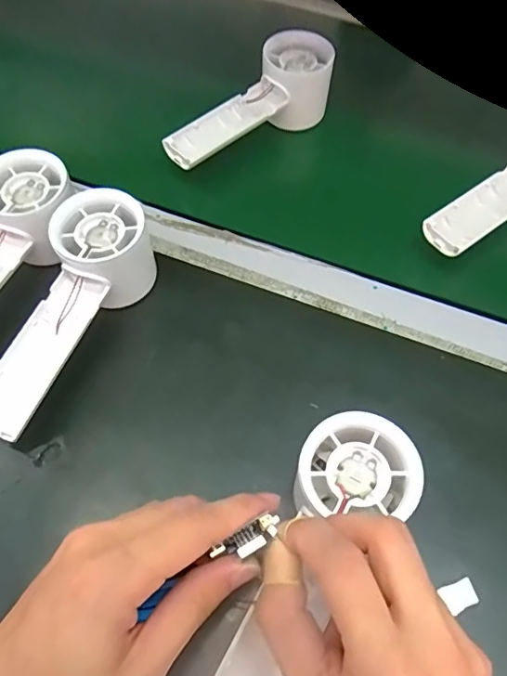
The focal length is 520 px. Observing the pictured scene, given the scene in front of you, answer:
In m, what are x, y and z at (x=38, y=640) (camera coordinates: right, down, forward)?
(-0.077, 0.108, 0.185)

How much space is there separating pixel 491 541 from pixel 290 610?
14.3 cm

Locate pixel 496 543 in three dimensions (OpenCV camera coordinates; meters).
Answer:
(0.135, 0.114, 0.287)

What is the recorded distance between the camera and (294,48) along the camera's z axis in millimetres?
425

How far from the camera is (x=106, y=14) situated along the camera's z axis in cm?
55.5

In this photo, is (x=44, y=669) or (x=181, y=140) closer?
(x=44, y=669)

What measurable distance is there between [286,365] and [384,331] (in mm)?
73

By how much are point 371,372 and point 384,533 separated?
0.466ft

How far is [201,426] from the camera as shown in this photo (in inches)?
12.11

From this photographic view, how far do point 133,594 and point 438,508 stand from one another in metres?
0.180

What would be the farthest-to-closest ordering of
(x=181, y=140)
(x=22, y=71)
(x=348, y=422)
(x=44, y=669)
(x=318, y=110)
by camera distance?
(x=22, y=71), (x=318, y=110), (x=181, y=140), (x=348, y=422), (x=44, y=669)

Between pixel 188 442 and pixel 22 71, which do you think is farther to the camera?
pixel 22 71

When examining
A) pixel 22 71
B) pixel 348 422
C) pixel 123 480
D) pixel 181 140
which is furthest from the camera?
pixel 22 71

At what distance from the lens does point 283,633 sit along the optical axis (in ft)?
0.660

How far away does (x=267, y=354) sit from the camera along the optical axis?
1.077 ft

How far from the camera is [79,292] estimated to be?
0.320 meters

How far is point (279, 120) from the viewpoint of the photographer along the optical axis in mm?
440

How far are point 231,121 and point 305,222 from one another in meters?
0.125

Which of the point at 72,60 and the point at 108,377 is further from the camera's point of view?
the point at 72,60

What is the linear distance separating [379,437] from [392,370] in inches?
3.13

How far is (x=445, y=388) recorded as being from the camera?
323mm

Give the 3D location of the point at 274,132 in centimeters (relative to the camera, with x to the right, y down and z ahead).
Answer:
(1.8, -18.0, 45.2)

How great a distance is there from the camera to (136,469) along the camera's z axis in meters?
0.297
